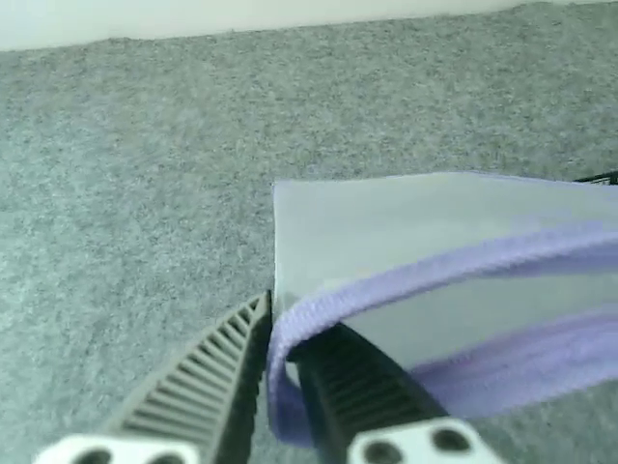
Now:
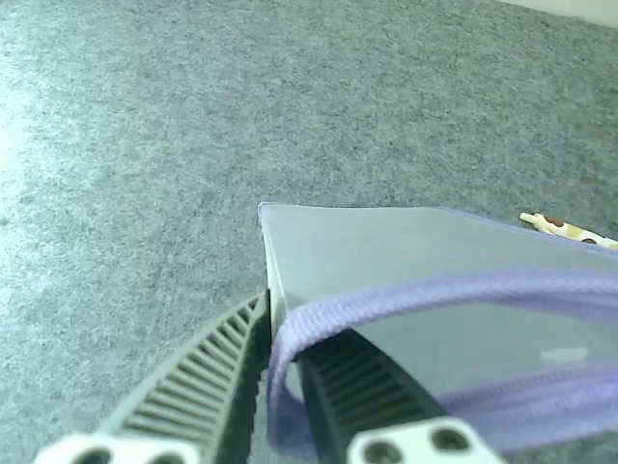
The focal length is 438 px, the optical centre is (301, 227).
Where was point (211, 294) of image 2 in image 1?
hidden
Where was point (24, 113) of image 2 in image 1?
out of view
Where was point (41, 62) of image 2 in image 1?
out of view
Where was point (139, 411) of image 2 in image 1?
on the gripper
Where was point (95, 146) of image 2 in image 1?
out of view
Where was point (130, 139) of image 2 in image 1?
out of view
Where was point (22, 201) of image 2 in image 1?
out of view
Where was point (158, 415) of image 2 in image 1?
on the gripper
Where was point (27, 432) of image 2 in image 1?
out of view
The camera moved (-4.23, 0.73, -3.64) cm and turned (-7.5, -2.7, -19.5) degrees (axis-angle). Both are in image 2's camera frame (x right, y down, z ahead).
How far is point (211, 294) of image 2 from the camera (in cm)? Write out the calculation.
In image 1: hidden, so can't triangulate
Depth by eye ≈ 25.1 cm
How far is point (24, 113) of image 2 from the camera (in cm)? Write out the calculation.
In image 1: out of view, so can't triangulate
Depth by eye ≈ 26.5 cm
